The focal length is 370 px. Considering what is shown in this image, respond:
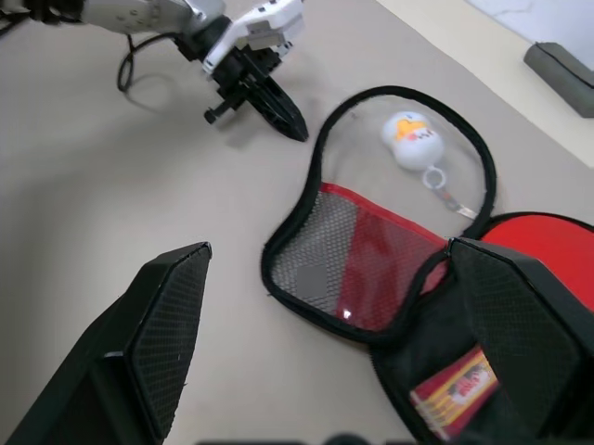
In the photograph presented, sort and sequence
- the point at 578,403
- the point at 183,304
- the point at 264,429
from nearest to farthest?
1. the point at 578,403
2. the point at 183,304
3. the point at 264,429

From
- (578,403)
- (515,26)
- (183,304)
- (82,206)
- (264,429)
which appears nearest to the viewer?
(578,403)

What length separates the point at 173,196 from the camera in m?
0.317

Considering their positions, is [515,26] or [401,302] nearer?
[401,302]

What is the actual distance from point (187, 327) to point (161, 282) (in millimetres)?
16

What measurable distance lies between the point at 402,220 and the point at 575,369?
28.2 cm

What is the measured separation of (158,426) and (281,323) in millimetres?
198

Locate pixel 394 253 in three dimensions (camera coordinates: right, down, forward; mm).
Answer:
(86, 27, 312)

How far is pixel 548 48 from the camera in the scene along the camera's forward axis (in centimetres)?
56.5

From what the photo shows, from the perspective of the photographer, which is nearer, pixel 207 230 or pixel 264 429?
pixel 264 429

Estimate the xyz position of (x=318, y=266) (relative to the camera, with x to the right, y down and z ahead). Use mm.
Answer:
(20, 36, 292)

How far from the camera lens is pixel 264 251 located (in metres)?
0.294

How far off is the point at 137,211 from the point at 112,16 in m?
0.165

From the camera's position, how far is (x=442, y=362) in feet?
0.838

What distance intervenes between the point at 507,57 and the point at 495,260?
0.650 meters

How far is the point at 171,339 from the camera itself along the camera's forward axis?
74 mm

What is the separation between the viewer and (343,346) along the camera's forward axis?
0.851 ft

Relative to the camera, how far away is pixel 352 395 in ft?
0.791

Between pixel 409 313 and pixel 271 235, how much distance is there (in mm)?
124

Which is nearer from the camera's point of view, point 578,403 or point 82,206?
point 578,403

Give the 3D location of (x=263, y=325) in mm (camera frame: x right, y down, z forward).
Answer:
(-21, 74, 259)

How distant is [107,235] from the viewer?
0.943 ft

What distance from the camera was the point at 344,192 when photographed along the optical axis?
346mm
